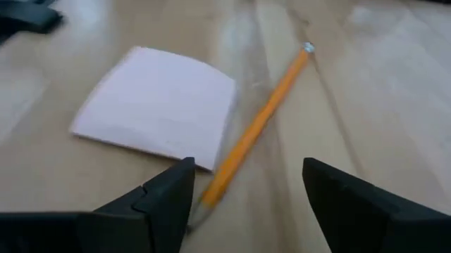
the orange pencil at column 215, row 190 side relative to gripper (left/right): left
